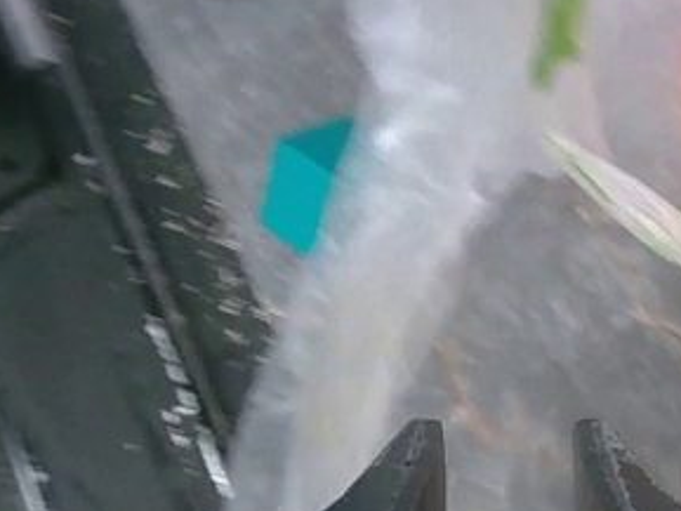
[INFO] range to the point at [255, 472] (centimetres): 33.5
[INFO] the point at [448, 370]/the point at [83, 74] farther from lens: point at [83, 74]
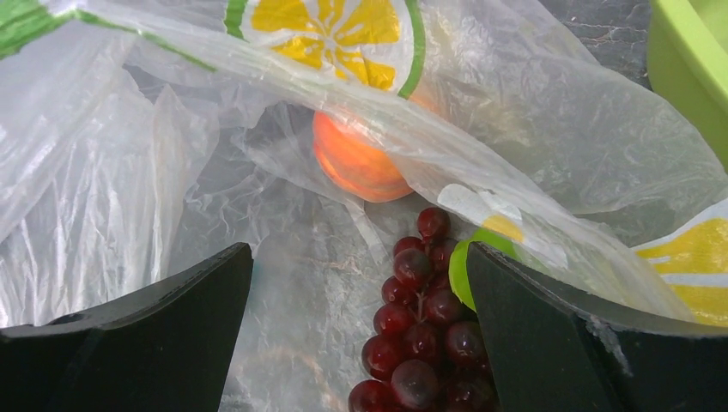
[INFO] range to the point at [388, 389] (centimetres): 17.4
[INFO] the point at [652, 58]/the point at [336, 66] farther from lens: point at [652, 58]
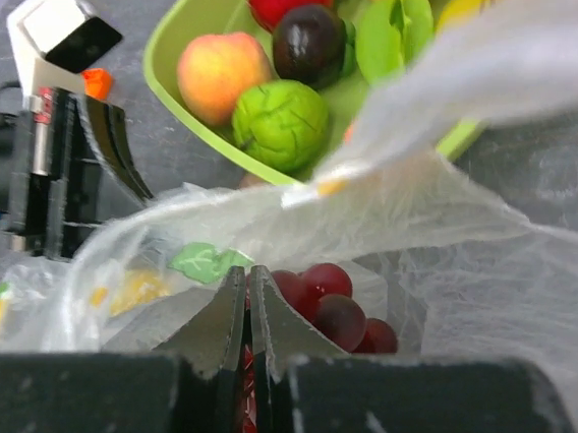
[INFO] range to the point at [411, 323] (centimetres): 28.5
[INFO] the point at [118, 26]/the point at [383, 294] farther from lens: point at [118, 26]
